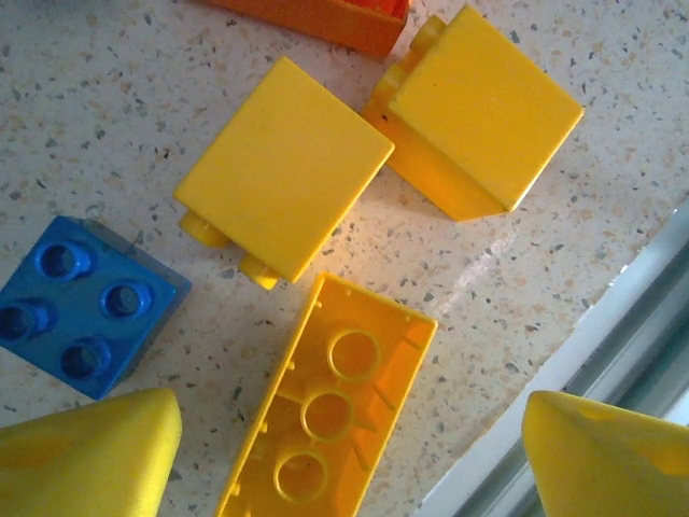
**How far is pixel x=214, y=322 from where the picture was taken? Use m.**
0.118 m

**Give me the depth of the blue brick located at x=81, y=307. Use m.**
0.093 m

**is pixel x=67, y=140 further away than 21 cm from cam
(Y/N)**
N

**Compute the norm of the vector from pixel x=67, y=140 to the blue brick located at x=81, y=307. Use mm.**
49 mm

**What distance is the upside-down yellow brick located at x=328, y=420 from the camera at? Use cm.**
10.5 cm

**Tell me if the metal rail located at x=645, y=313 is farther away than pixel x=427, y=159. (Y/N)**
Y

